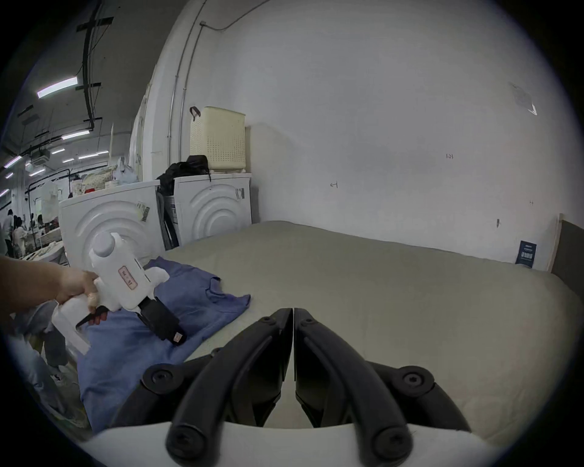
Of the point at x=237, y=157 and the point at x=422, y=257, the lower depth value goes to the point at x=422, y=257.
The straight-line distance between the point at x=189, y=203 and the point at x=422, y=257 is 115 centimeters.
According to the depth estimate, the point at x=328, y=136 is 89 centimeters from the camera.
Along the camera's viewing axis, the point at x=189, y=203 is 83 centimeters out.
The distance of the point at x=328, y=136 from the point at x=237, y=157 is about 67 centimeters.
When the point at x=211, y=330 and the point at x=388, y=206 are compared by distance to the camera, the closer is the point at x=211, y=330.
